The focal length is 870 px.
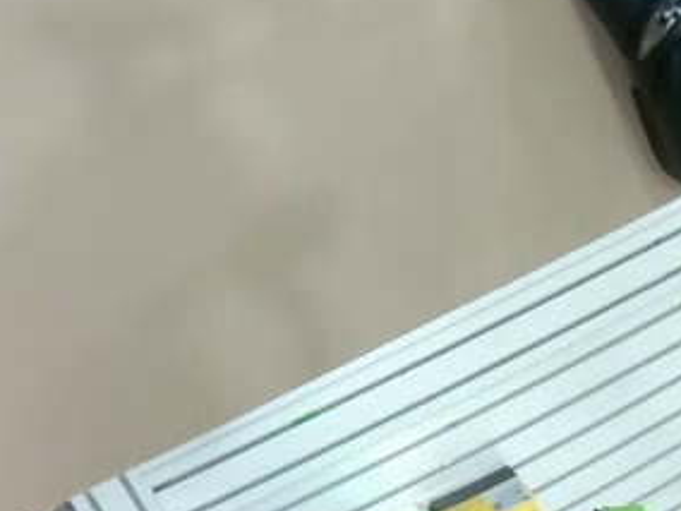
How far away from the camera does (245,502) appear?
0.64 meters

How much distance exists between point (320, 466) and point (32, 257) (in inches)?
11.82

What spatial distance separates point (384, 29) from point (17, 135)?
0.20m

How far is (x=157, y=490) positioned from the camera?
24.59 inches

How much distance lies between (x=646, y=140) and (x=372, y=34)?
173mm

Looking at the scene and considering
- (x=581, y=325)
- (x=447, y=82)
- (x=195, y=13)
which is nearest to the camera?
(x=195, y=13)

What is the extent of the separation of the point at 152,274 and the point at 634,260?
1.278 feet

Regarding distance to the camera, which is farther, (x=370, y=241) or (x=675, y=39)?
(x=370, y=241)

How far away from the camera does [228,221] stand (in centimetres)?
45.1

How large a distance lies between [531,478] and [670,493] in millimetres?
144

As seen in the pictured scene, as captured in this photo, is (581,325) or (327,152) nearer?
(327,152)

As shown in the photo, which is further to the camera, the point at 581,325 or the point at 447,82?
the point at 581,325

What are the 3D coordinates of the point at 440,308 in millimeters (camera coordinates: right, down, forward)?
(56, 29, 485)

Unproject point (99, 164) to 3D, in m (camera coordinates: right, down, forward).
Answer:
(-0.123, -0.047, 0.433)

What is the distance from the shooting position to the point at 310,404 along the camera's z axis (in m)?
0.63

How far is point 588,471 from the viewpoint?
0.69 m

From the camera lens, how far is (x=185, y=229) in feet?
1.47

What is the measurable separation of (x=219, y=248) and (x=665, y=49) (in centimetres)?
24.9

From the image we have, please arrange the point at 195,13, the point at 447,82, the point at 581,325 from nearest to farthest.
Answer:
1. the point at 195,13
2. the point at 447,82
3. the point at 581,325

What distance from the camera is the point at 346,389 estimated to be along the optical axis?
636 mm

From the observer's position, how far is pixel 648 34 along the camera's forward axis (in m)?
0.41

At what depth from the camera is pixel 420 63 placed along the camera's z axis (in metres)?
0.45

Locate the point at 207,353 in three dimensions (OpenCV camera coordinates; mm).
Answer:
(-72, 53, 464)
